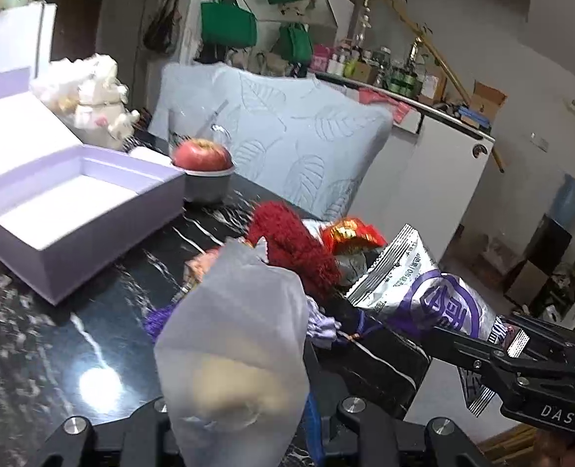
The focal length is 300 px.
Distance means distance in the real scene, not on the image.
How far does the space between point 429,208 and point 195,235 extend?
1.48m

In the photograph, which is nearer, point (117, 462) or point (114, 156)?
point (117, 462)

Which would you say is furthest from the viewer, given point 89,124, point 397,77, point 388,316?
point 397,77

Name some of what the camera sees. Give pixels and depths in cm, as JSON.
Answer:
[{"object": "open box", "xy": [59, 202], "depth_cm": 33.0}, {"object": "apple", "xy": [203, 155], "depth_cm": 37.1}, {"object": "table", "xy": [25, 355], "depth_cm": 15.0}]

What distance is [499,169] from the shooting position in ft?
5.02

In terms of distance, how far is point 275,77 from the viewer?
2.41 m

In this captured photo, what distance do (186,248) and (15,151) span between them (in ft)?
1.03

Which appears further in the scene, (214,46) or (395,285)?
(214,46)

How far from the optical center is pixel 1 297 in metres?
0.18

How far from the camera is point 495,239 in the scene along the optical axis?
86.01 inches

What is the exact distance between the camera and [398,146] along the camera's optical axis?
4.974 feet

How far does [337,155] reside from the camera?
1.861ft

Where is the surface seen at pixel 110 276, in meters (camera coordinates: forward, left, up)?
(0.250, 0.168, -0.037)

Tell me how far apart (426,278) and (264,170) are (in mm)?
512

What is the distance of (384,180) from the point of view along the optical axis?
5.308ft

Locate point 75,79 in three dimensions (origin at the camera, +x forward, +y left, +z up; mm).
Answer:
(430, 398, 322)

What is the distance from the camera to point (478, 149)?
1283 millimetres

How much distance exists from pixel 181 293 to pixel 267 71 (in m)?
2.56
